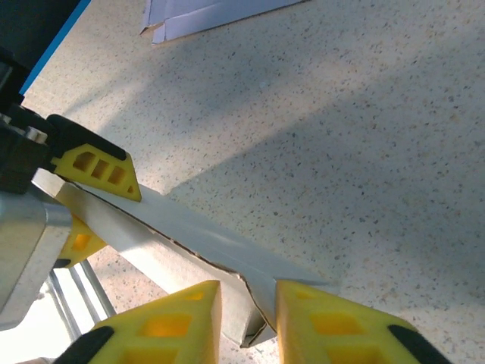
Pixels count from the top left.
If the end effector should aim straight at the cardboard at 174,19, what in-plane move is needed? Go 9.5 centimetres left and 9.7 centimetres up.
